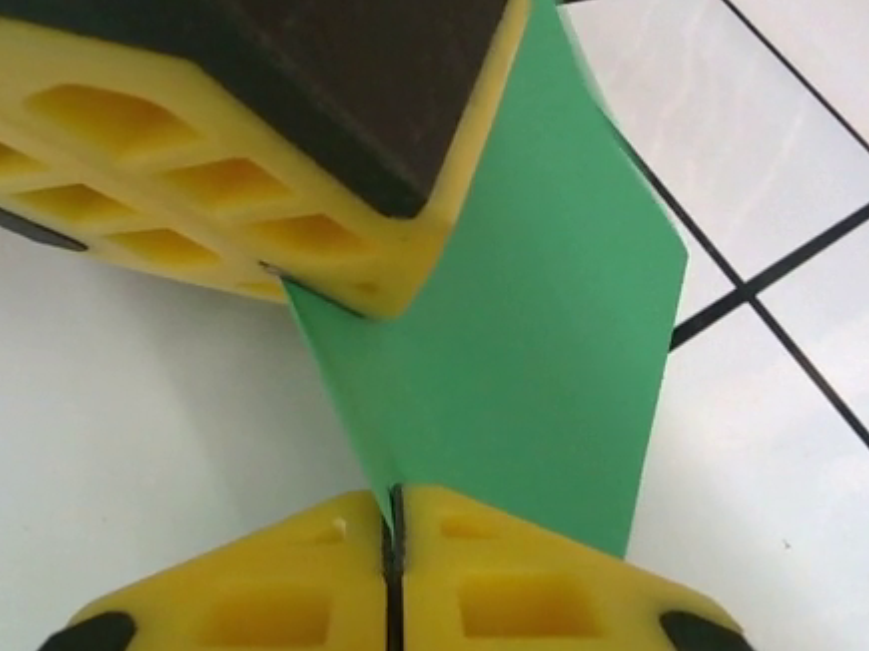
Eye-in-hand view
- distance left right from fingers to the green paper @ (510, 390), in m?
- Maybe 0.021 meters to the right.
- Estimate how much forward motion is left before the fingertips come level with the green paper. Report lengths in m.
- Close to 0.043 meters.
